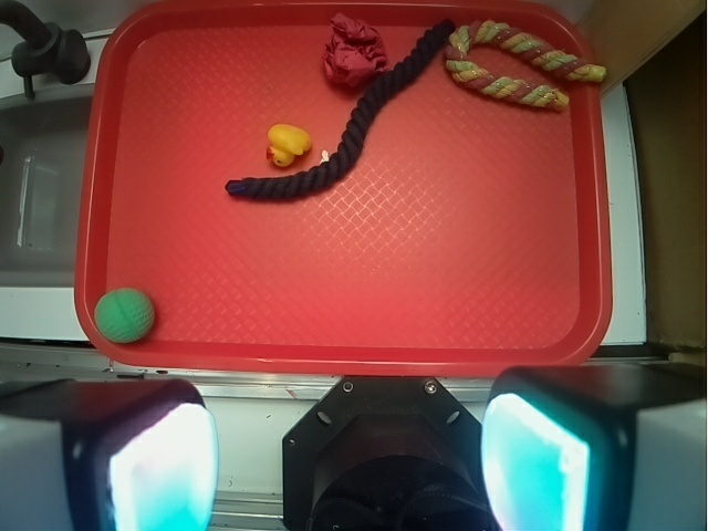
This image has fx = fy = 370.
Looking at this photo, what's the depth of the surface at column 256, row 272?
It's 29.6 centimetres away.
At which pixel can you see a ball, and how far away, in centimetres?
column 125, row 314, 27.1 centimetres
Along the viewing direction, how far away is the surface at column 23, row 156?
32.2 centimetres, roughly.
